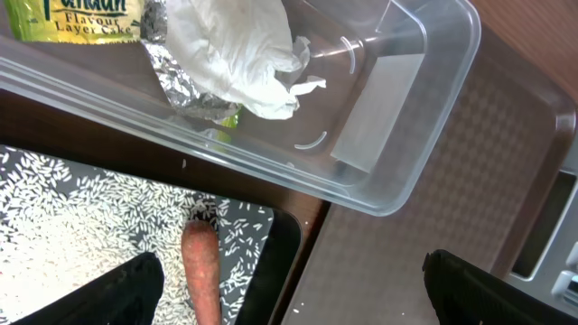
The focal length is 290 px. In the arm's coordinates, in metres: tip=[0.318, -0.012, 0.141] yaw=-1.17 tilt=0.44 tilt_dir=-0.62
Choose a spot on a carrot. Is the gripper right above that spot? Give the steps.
Carrot: pixel (200, 240)
Spot straight below the gripper: (219, 164)
Error right in the picture ≈ -0.021 m
Error up in the picture ≈ -0.049 m
Picture right, in the arm's axes = (cos(yaw), sin(yaw)) = (cos(-1.17), sin(-1.17)) = (0.390, -0.921)
Picture up, in the arm's axes = (-sin(yaw), cos(yaw)) = (0.921, 0.390)
Move = error right × picture right + error up × picture up = -0.021 × (0.390, -0.921) + (-0.049) × (0.921, 0.390) = (-0.053, 0.000) m
Target = tip + move = (0.318, -0.012) + (-0.053, 0.000) = (0.265, -0.012) m
Length of the move = √((-0.053)² + 0.000²) = 0.053 m
Lined up (within 0.02 m)? 0.053 ≥ 0.02, so no
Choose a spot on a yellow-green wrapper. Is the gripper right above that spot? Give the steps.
Yellow-green wrapper: pixel (79, 22)
Spot straight below the gripper: (219, 164)
Error right in the picture ≈ -0.079 m
Error up in the picture ≈ 0.095 m
Picture right, in the arm's axes = (cos(yaw), sin(yaw)) = (cos(-1.17), sin(-1.17)) = (0.390, -0.921)
Picture up, in the arm's axes = (-sin(yaw), cos(yaw)) = (0.921, 0.390)
Move = error right × picture right + error up × picture up = -0.079 × (0.390, -0.921) + 0.095 × (0.921, 0.390) = (0.057, 0.110) m
Target = tip + move = (0.318, -0.012) + (0.057, 0.110) = (0.375, 0.098) m
Length of the move = √(0.057² + 0.110²) = 0.124 m
Lined up (within 0.02 m)? 0.124 ≥ 0.02, so no
